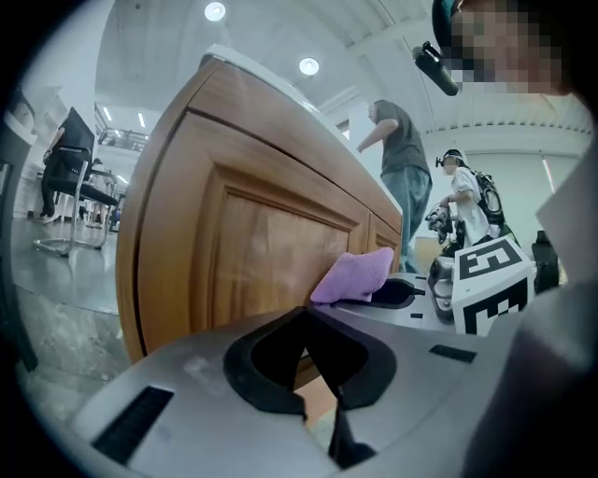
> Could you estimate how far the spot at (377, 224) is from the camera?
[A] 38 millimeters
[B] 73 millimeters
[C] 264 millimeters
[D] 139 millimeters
C
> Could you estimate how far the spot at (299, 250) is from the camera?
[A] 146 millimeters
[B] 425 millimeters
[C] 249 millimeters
A
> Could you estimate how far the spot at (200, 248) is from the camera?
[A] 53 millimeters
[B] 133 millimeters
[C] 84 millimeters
C
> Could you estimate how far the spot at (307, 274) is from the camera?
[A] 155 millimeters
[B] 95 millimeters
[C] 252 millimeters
A
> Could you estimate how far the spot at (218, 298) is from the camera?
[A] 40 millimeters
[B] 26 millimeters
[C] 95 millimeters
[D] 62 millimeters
C
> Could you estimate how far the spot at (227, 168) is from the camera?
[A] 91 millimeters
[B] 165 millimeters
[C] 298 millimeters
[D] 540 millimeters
A
